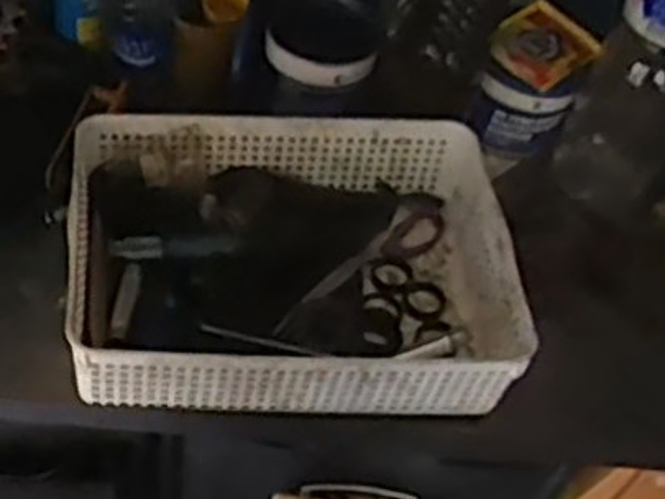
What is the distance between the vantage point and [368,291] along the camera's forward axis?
870mm

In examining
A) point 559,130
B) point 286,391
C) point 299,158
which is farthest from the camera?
point 559,130

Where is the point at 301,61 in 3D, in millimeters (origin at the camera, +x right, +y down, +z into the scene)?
(-29, -163, 929)

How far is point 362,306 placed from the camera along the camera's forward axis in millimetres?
839

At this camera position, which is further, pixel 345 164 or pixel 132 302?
pixel 345 164

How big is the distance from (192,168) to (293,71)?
0.423 ft

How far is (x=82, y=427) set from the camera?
0.766 metres

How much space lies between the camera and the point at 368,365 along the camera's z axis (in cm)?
73.0

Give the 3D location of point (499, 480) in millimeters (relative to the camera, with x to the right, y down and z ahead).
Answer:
(128, 180, 840)

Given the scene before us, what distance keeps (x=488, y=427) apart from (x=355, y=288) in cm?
14.7

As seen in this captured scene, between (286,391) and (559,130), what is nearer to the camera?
(286,391)

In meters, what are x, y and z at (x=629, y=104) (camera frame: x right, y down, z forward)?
(0.254, -0.125, 0.968)

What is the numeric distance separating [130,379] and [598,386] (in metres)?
0.376

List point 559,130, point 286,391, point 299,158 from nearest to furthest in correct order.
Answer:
1. point 286,391
2. point 299,158
3. point 559,130

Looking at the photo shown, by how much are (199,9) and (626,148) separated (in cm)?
40.6

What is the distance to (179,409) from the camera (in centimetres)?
75.2

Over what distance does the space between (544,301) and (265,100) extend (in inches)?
11.77

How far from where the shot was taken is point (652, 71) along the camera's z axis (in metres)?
0.891

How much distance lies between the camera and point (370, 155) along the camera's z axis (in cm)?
90.9

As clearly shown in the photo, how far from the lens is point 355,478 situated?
2.810ft

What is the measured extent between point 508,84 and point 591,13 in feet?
0.310

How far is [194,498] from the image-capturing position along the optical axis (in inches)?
34.92
